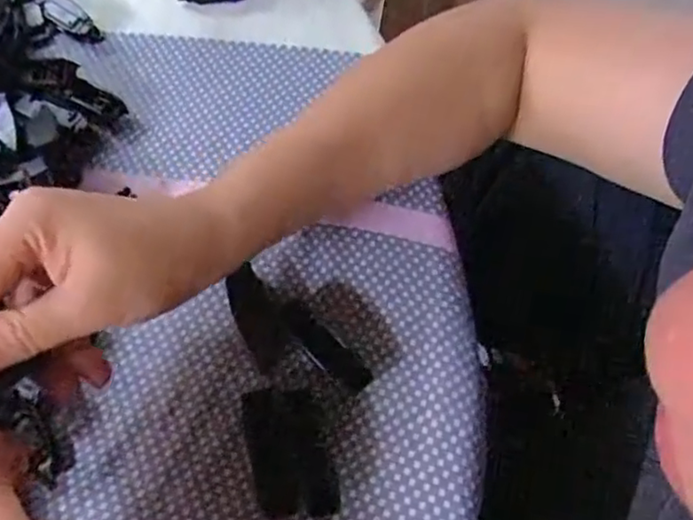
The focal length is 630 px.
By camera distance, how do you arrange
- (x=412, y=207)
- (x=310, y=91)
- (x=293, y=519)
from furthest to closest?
(x=310, y=91) > (x=412, y=207) > (x=293, y=519)

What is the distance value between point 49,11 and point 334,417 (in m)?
0.323

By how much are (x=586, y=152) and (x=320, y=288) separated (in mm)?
152

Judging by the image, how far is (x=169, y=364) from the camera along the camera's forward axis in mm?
313

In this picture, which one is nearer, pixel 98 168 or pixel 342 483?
pixel 342 483

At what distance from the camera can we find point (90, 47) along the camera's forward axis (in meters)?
0.408

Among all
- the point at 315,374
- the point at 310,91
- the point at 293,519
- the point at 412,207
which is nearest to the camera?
the point at 293,519

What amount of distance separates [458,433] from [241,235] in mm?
133

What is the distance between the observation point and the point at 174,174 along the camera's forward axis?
36.2 centimetres

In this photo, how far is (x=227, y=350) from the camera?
31.4 cm

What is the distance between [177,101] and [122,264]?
17.9 cm

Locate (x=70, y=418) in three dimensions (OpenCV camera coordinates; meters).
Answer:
(-0.131, 0.075, 0.300)

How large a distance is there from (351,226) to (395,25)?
3.060 ft

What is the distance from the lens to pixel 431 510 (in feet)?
0.903

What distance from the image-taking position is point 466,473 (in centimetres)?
28.1

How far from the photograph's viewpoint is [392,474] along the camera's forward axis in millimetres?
283

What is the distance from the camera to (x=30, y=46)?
1.356 feet

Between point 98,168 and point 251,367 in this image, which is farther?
point 98,168

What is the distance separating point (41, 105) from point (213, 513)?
251mm

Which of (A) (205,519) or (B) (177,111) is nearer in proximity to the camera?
(A) (205,519)

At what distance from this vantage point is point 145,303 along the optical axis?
0.242 meters

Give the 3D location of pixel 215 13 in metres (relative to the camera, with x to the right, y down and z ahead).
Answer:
(-0.086, -0.161, 0.413)

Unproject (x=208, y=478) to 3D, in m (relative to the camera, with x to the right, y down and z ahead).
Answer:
(-0.063, 0.100, 0.288)
